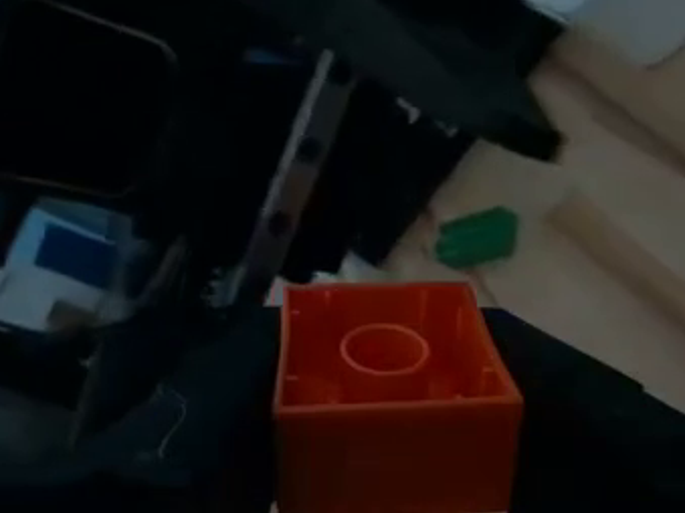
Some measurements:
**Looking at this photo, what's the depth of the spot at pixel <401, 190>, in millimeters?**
I'd say 597 mm.

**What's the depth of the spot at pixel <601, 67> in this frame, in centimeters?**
Approximately 47.7 cm.

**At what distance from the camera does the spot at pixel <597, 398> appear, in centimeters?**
Roughly 7.5 cm.

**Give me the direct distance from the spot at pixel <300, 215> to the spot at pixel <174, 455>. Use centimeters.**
10.9 cm

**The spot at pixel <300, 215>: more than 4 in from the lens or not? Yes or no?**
Yes.

